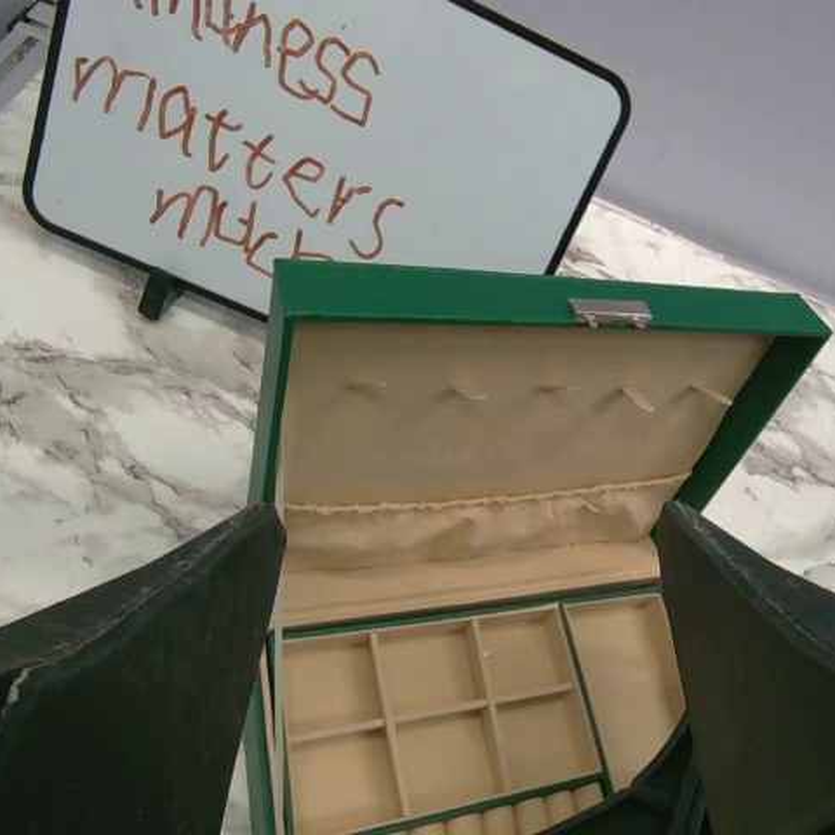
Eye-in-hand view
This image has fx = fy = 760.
which side of the image does the whiteboard at <387, 131> need to move toward to line up with the gripper? right
Which direction in the image, down or up, should the whiteboard at <387, 131> be moved toward the box at <494, 413>? down
